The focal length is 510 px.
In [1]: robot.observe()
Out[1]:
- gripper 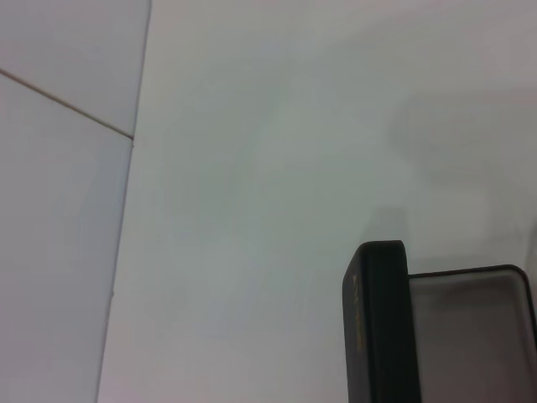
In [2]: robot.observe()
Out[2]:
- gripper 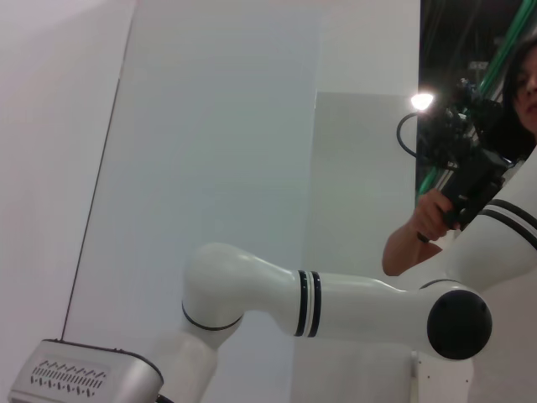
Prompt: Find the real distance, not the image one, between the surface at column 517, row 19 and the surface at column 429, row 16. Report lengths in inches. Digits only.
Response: 38.6

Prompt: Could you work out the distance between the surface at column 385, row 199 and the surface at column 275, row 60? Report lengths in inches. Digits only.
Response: 40.5

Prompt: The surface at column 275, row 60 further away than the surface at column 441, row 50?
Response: No

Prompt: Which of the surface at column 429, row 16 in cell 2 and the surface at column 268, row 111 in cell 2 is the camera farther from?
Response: surface at column 429, row 16 in cell 2

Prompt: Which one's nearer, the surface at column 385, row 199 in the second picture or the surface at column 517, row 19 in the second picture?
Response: surface at column 385, row 199 in the second picture

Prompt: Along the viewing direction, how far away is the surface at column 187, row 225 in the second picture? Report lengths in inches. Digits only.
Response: 36.8

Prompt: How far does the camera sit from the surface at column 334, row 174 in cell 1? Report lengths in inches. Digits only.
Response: 12.7

